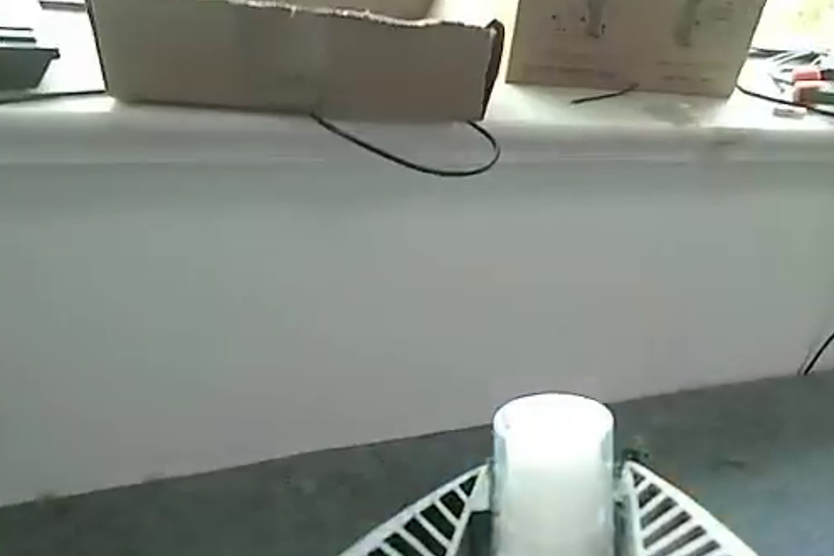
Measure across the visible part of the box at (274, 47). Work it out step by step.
Real size ≈ 17.6 cm
Opposite edges: (98, 47), (500, 47)
Size in pixels = 500 − 98 = 402 px
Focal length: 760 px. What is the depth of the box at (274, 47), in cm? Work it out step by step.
Depth = focal length × real size / size in pixels = 760 × 17.6 / 402 = 33.3 cm
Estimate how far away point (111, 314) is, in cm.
43.3
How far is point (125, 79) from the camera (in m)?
0.34
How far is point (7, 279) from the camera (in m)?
0.40
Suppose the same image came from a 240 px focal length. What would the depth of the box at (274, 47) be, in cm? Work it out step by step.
Depth = focal length × real size / size in pixels = 240 × 17.6 / 402 = 10.5 cm
